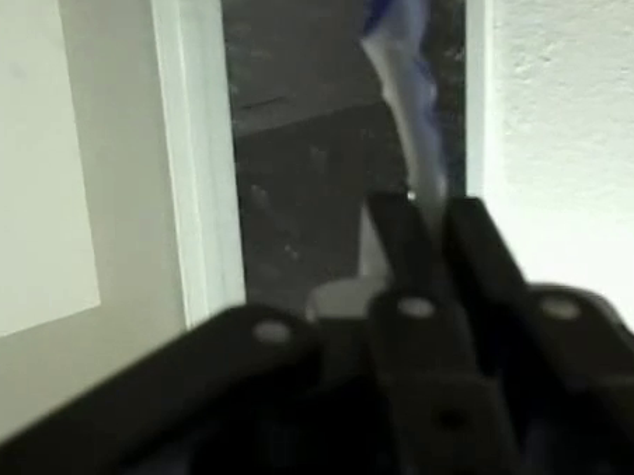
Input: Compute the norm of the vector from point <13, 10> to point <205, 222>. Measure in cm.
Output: 72.0
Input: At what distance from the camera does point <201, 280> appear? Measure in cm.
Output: 253.1
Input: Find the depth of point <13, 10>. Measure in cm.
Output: 248.9
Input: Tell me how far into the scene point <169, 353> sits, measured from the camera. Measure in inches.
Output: 4.6
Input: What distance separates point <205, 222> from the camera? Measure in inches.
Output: 97.1
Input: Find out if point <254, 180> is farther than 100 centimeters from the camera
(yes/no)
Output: Yes.
